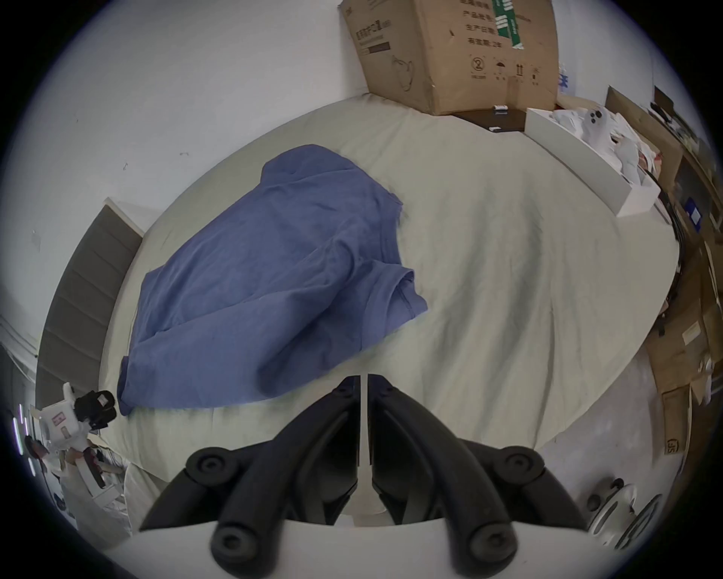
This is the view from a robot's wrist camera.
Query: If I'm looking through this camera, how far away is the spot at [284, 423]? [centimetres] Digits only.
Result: 16.5
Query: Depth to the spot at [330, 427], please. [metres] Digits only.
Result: 0.067
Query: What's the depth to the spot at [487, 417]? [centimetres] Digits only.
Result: 12.7
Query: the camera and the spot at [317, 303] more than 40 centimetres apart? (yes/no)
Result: no
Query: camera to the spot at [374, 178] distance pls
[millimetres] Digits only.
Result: 298
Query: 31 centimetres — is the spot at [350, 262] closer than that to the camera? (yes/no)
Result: yes
